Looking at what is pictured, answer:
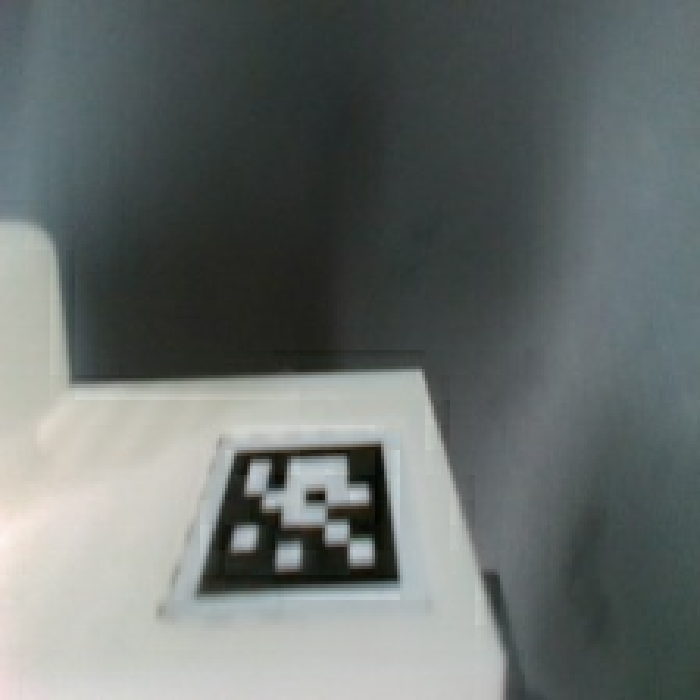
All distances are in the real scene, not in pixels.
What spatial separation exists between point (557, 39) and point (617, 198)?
25 millimetres

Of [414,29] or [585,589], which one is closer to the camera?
[414,29]

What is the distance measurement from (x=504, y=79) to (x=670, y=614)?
0.092 m

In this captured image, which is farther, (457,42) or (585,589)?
(585,589)

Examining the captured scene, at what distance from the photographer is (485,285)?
115 mm

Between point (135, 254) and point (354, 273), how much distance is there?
0.160ft

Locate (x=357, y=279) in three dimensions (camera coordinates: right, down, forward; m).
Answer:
(0.001, -0.008, 0.113)

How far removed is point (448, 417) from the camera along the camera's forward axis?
0.120 metres

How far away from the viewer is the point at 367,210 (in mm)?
111

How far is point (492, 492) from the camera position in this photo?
12.4 cm

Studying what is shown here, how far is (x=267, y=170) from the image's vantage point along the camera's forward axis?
10.8 centimetres

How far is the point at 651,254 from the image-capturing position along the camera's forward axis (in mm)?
115

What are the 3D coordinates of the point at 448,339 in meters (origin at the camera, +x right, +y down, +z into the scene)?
(0.022, -0.001, 0.117)

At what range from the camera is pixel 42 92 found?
104mm

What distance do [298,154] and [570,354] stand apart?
69mm

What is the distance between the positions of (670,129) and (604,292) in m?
0.024

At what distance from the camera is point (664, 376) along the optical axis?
120 millimetres

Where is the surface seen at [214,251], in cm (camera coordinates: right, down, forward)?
(-3.2, -1.2, 11.1)

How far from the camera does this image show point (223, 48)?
0.341ft

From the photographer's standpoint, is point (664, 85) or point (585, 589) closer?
point (664, 85)
